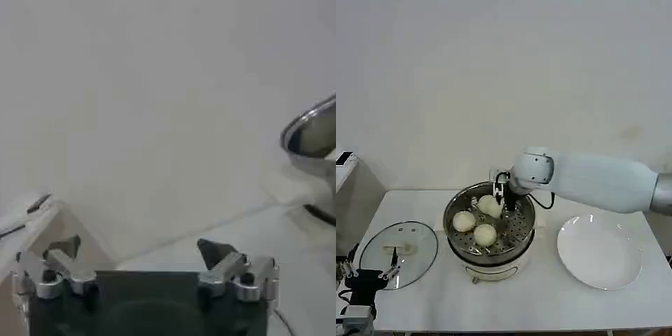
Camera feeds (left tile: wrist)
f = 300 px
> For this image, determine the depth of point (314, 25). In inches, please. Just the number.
23.2
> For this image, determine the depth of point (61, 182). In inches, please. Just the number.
28.0
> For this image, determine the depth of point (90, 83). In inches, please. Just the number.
25.3
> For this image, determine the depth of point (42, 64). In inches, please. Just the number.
25.0
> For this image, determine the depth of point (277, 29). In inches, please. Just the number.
23.5
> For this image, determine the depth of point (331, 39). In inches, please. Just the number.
23.4
